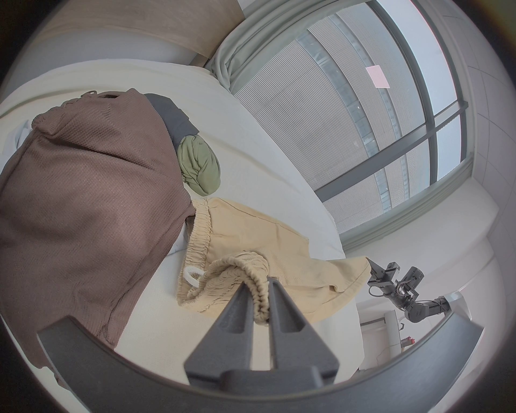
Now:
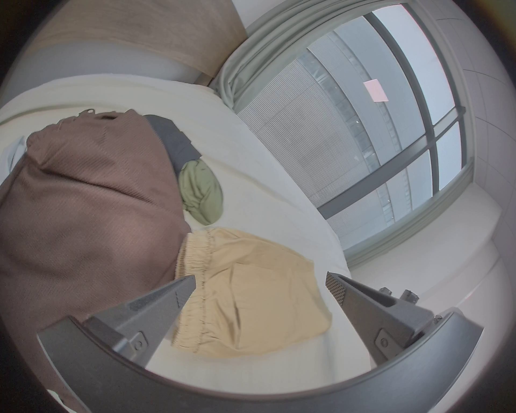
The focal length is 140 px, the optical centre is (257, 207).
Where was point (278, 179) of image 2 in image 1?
[275, 160]
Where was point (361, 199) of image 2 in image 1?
[358, 183]
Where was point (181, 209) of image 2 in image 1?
[180, 179]
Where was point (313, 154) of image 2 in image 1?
[312, 136]
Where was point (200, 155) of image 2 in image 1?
[197, 131]
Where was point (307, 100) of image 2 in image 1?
[307, 82]
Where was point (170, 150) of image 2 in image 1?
[170, 126]
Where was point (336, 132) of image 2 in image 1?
[335, 115]
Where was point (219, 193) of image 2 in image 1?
[216, 167]
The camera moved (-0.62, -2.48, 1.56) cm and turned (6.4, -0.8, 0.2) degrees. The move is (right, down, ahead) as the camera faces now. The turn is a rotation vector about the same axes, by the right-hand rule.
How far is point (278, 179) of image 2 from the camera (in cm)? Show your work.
Same point in image 1: (275, 160)
Lens distortion: small
With the camera's turn undone = (275, 160) rotated by (-6.4, 0.8, -0.2) degrees = (276, 177)
Parallax in x = 276 − 278 = -2 px, too small to triangulate
Depth by eye ≈ 73.5 cm
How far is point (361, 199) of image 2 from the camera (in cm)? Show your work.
Same point in image 1: (358, 183)
Lens distortion: too large to triangulate
Depth by eye ≈ 126.6 cm
